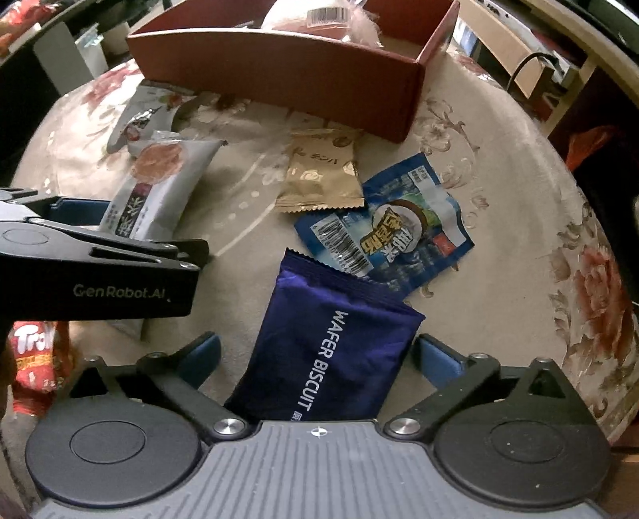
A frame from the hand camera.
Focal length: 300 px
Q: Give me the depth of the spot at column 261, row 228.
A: 17.1 centimeters from the camera.
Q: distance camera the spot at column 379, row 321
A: I'd estimate 12.2 centimeters.
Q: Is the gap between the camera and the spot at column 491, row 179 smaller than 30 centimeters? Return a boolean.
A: true
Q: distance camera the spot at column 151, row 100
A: 20.2 centimeters, roughly.
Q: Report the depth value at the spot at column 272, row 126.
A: 19.9 centimeters or so.
